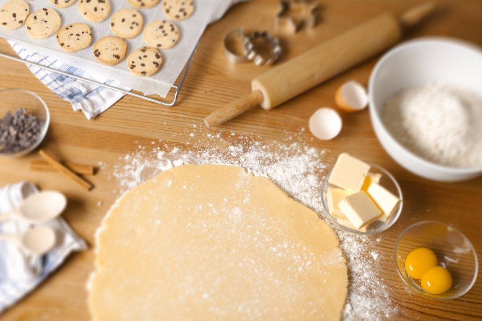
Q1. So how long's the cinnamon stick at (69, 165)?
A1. 7.8 centimetres

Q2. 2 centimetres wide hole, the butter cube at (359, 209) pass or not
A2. no

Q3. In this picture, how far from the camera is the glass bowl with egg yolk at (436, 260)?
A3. 66.1 centimetres

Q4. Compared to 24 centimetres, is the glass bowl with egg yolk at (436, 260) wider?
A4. no

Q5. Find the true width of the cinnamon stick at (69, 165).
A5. 1.3 centimetres

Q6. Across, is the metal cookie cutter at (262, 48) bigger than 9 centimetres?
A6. no

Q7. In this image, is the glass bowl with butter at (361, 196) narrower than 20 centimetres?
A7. yes

